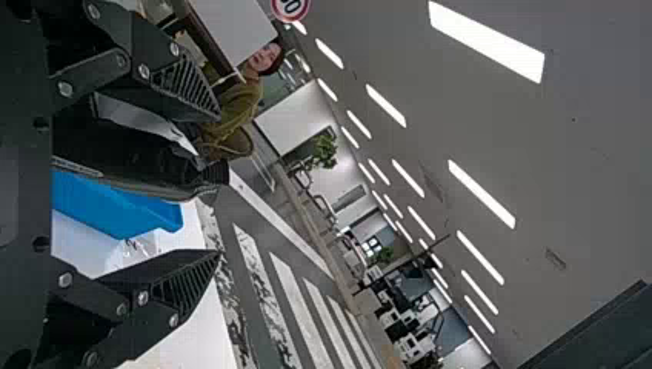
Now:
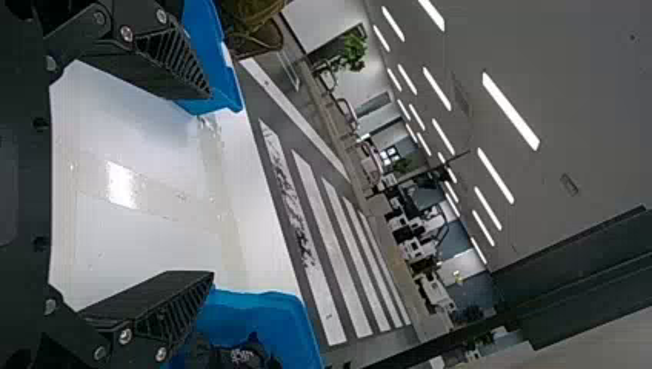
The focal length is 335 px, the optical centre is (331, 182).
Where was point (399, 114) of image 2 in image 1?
[375, 205]
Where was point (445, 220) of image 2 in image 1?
[438, 309]
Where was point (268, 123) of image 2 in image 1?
[243, 227]
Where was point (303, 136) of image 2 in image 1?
[281, 236]
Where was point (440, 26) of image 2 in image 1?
[402, 124]
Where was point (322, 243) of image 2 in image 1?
[308, 356]
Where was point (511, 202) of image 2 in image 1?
[501, 283]
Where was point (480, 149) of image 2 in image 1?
[460, 232]
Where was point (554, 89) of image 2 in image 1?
[517, 170]
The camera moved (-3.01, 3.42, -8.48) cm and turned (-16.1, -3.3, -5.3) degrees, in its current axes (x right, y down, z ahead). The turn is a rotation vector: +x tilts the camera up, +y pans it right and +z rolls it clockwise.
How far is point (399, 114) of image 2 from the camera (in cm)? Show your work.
Match in image 1: (375, 205)
Lens distortion: small
Without the rotation = (375, 205) rotated by (16.1, 3.3, 5.3) degrees = (398, 115)
Parallax in x = 398 - 399 = -1 px, too small to triangulate
Estimated depth ≈ 963.7 cm
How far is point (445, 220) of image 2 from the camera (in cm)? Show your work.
Match in image 1: (438, 309)
Lens distortion: small
Without the rotation = (438, 309) rotated by (16.1, 3.3, 5.3) degrees = (444, 220)
Parallax in x = 444 - 445 = -1 px, too small to triangulate
Estimated depth ≈ 1033.0 cm
